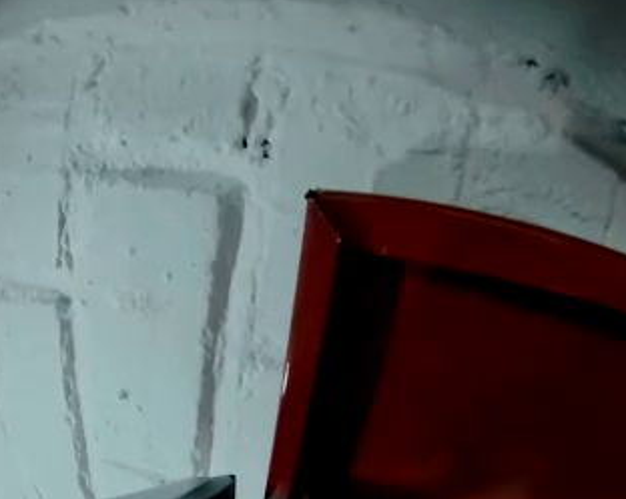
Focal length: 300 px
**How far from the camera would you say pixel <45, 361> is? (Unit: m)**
The camera is 0.094 m from pixel <45, 361>.

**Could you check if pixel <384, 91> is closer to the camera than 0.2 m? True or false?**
true

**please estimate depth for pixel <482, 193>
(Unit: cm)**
9.5 cm, roughly.

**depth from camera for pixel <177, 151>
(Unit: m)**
It's roughly 0.093 m from the lens.

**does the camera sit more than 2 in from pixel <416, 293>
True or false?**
true

